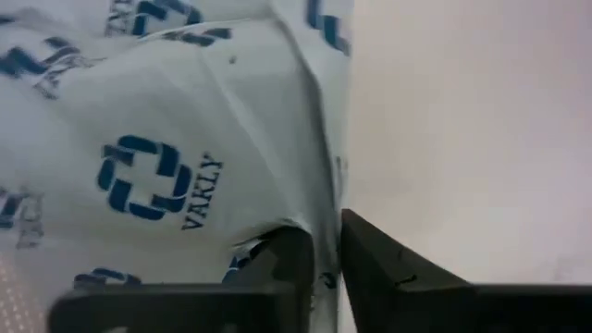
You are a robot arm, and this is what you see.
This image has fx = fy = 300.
* **lens-to-point column 518, row 194 distance:** 0.185 m.
* **sensor-to-point column 430, row 38 distance:** 0.190 m.
* **range to point column 558, row 27:** 0.189 m.
* **point column 491, row 166 camera distance:** 0.186 m.
* **point column 141, row 315 depth value:** 0.036 m.
